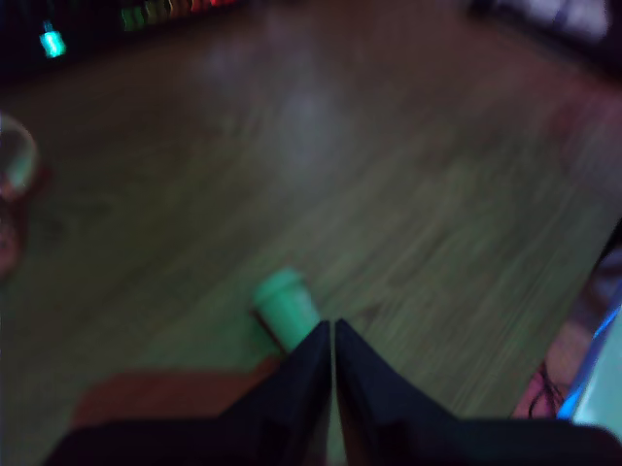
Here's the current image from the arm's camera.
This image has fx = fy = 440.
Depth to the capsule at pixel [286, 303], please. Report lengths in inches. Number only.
9.3
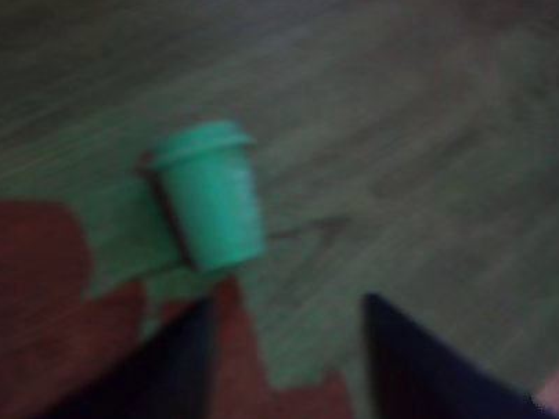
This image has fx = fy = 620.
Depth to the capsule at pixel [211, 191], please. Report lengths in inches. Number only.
7.5
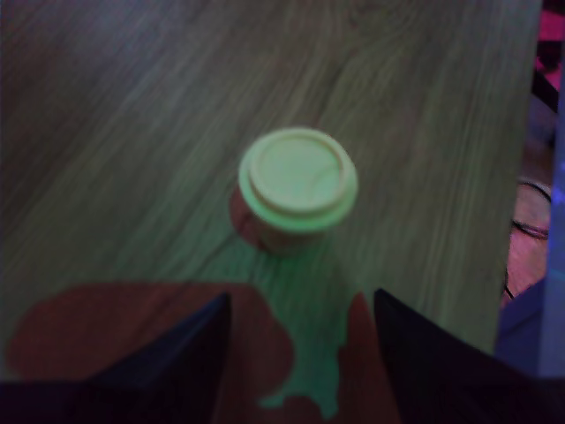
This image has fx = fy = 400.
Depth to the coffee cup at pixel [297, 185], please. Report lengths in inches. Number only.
4.7
